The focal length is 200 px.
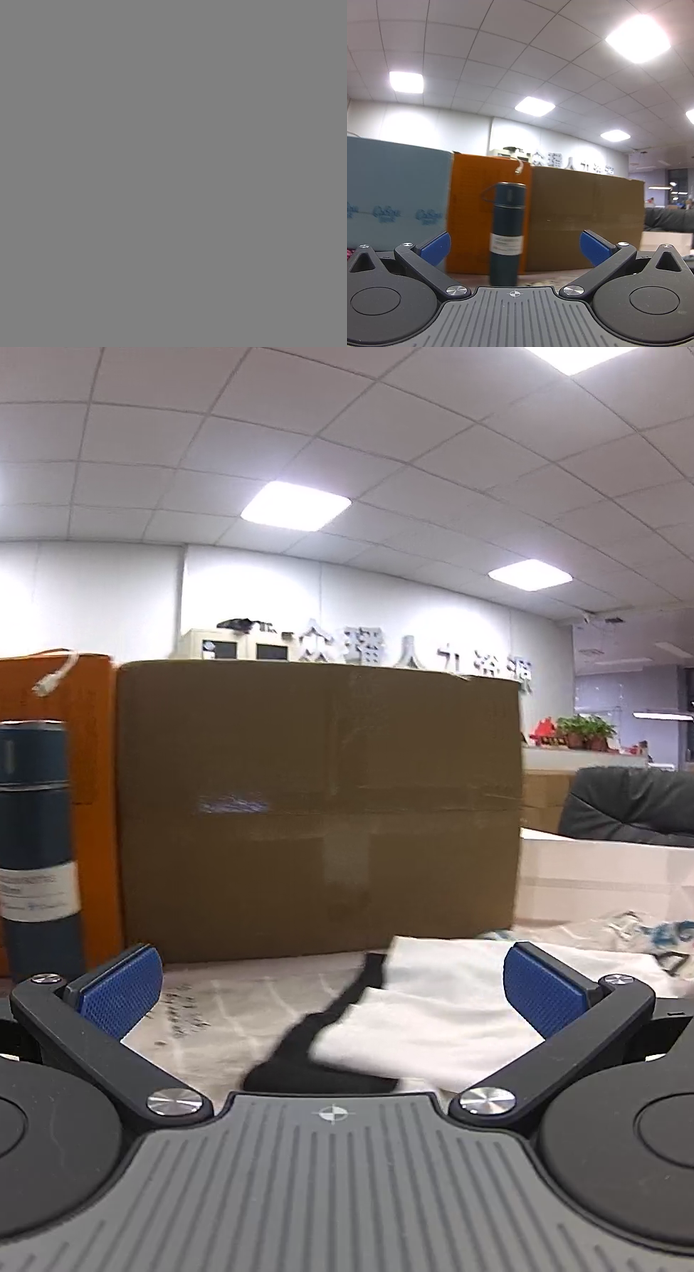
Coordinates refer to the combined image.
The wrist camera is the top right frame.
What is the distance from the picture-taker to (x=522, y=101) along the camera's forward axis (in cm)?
349.7

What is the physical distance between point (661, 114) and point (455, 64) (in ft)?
11.906

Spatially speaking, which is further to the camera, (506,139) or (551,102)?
(506,139)

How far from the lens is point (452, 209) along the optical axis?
1.392ft

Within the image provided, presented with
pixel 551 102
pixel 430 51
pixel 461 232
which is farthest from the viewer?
pixel 551 102

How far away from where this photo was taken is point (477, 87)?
3072 mm

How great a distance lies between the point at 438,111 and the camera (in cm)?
381.0

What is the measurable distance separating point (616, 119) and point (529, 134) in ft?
6.578

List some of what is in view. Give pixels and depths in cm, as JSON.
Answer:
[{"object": "grey-blue box", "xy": [371, 197], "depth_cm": 28.1}, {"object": "orange box", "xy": [472, 213], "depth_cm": 43.5}, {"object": "dark blue vacuum bottle", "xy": [507, 232], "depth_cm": 37.1}]

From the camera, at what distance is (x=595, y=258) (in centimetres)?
10.9

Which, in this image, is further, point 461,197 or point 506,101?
point 506,101

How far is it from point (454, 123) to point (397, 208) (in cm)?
393.5

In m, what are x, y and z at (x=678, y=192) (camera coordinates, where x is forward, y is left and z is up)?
(4.915, -5.127, -0.545)

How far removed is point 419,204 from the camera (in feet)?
1.106

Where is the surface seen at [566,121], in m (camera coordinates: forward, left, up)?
(4.223, -0.998, 1.145)

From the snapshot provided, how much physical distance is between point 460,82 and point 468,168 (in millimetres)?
2979

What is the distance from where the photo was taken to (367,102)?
10.241ft

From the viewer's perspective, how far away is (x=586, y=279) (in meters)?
0.065
